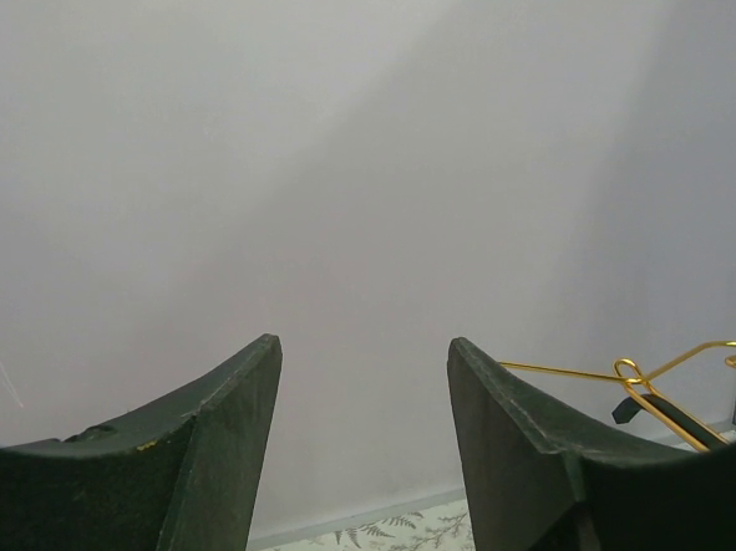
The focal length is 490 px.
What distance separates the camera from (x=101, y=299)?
50.9 centimetres

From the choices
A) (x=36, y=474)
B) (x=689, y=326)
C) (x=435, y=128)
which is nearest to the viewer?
(x=36, y=474)

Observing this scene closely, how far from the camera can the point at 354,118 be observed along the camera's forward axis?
52.2 cm

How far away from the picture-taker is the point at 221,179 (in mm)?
507

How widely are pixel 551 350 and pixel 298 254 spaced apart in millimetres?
360

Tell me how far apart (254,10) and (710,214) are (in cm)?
62.5

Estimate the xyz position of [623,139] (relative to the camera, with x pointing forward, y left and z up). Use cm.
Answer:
(59.5, -31.5, 16.7)

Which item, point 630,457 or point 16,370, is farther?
point 16,370

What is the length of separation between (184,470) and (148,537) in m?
0.012

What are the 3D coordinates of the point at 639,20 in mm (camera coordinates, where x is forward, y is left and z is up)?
(567, -318, 299)

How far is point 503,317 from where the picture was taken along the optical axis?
61.6 cm

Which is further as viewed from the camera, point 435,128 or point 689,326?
point 689,326

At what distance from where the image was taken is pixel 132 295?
515 mm

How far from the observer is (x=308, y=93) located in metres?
0.507

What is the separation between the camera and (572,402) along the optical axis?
2.207ft

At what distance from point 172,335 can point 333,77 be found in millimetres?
327

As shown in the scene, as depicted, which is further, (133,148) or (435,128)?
(435,128)

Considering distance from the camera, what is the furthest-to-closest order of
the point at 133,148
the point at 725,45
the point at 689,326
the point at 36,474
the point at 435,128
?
1. the point at 689,326
2. the point at 725,45
3. the point at 435,128
4. the point at 133,148
5. the point at 36,474

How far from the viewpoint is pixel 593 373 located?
65.6 cm

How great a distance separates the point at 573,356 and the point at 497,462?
620 millimetres

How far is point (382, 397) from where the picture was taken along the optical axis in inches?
23.89

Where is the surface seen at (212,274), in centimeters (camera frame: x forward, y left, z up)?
(52.7, 16.9, 0.1)

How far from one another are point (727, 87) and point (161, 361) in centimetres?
76.6
